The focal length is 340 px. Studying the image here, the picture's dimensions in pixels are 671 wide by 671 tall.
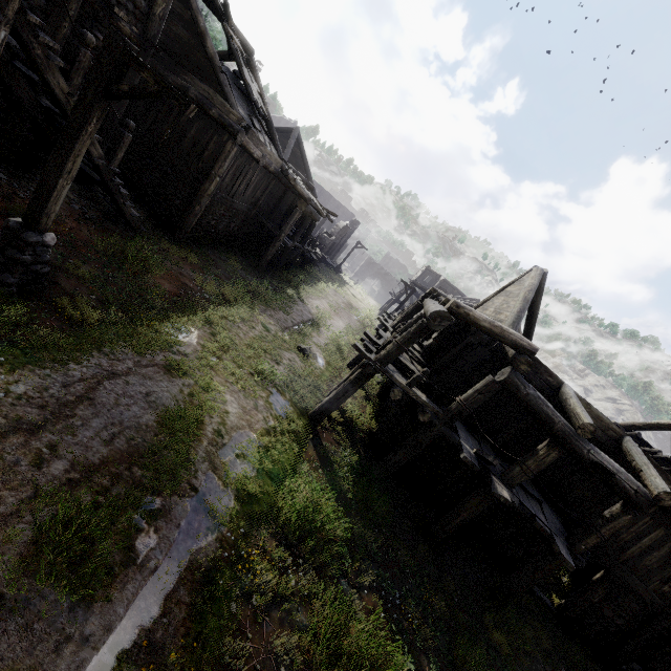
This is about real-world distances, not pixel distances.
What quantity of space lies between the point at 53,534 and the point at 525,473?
9528 millimetres

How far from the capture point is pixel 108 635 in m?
3.36

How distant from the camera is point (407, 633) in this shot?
657 centimetres

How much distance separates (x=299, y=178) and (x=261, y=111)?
4561 mm

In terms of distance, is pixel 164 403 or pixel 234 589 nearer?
pixel 234 589

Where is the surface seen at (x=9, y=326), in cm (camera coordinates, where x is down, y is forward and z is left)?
(-15, 555, 538)

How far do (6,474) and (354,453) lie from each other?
828 centimetres

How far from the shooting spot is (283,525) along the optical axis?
6.51 meters

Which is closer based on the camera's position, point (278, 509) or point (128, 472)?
point (128, 472)

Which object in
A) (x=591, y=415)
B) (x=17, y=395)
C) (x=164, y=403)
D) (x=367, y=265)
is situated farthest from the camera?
(x=367, y=265)

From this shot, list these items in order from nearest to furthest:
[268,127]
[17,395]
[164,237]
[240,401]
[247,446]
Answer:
[17,395] → [247,446] → [240,401] → [164,237] → [268,127]

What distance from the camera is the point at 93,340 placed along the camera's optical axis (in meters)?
6.54

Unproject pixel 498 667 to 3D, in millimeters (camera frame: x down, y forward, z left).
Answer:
(7410, 7492, -3641)

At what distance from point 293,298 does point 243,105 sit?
9.07 metres

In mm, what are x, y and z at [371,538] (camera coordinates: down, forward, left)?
(4731, 7824, -844)

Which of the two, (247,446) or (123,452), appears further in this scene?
(247,446)

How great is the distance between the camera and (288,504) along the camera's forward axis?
21.4 feet

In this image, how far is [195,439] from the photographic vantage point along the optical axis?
6.21 m

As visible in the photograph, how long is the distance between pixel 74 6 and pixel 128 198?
598 cm

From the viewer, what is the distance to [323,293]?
84.2 ft

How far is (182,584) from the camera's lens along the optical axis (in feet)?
13.9

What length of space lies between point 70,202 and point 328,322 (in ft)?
42.1

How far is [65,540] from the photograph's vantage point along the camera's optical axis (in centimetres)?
359
